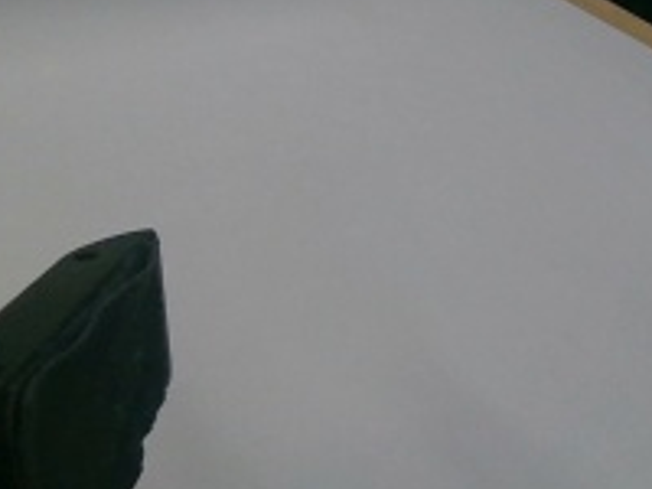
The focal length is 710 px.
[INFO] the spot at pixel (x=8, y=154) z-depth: 24 cm
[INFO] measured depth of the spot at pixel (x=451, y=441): 18 cm
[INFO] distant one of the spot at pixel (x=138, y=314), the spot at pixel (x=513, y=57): the spot at pixel (x=513, y=57)
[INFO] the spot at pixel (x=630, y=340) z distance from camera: 22 cm
